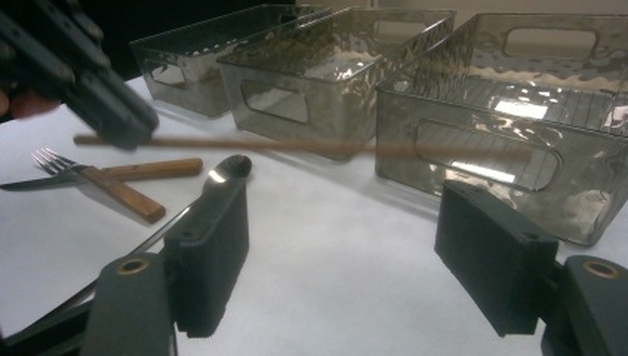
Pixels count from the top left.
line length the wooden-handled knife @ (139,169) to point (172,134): 8.4 centimetres
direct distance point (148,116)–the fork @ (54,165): 23.0 centimetres
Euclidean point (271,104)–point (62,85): 18.9 centimetres
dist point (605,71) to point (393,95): 28.7 centimetres
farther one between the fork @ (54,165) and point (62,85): the fork @ (54,165)
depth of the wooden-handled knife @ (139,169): 29.6 centimetres
